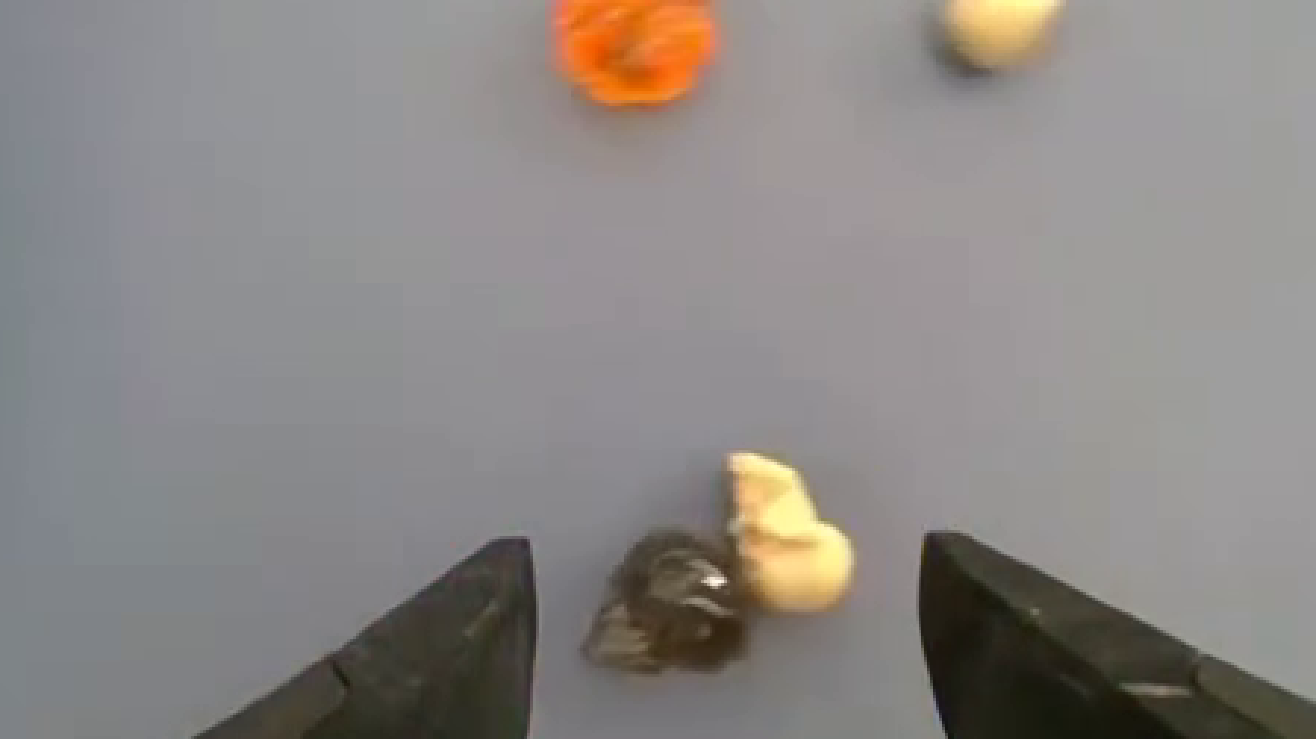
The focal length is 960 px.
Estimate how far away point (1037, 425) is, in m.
0.157
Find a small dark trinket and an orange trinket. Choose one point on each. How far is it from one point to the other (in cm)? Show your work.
Small dark trinket: pixel (675, 613), depth ≈ 13.1 cm
Orange trinket: pixel (634, 25), depth ≈ 14.4 cm
Difference in the image plane ≈ 8.6 cm
Depth difference = 14.4 - 13.1 = 1.3 cm
Straight-line distance = √(difference in the image plane² + depth difference²) = √(8.6² + 1.3²) = 8.7 cm
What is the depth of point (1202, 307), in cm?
16.4
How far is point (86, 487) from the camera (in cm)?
13.3
